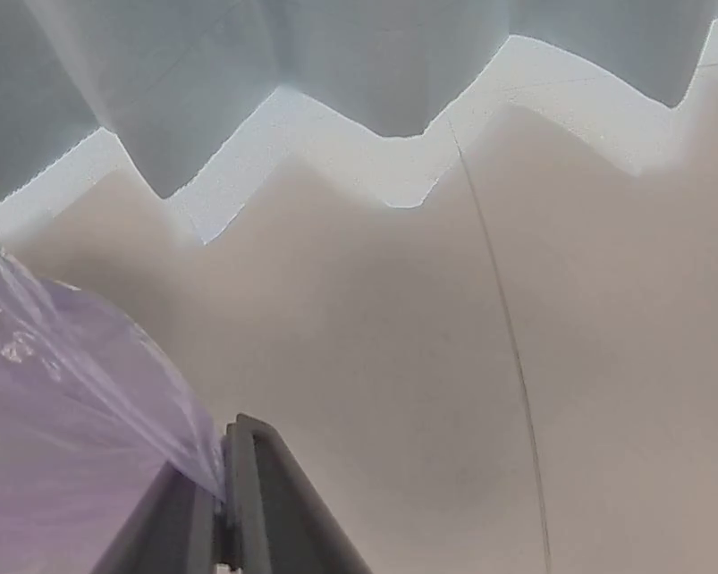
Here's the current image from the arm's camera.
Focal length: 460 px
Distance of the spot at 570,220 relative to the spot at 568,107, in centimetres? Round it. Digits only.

11

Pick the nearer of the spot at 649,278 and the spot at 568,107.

spot at 649,278

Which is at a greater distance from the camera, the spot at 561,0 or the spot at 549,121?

spot at 549,121

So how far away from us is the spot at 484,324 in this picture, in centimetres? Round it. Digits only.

29

